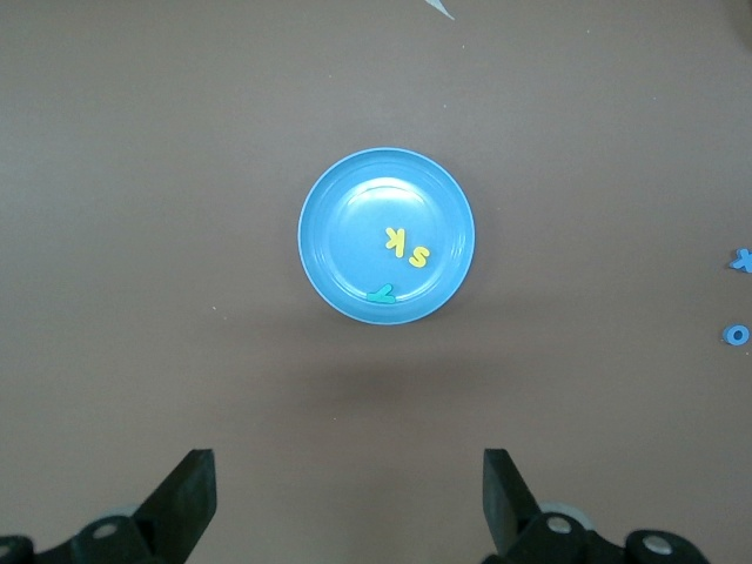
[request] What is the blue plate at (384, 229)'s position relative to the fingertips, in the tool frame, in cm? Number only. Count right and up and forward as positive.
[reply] (1.6, 9.6, 36.9)
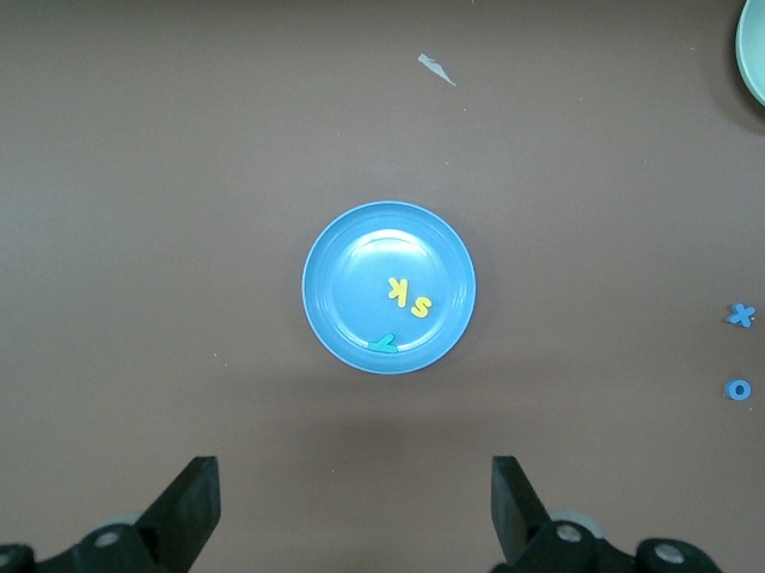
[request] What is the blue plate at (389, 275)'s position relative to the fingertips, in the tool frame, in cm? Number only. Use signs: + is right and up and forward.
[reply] (1.3, 4.8, 38.4)
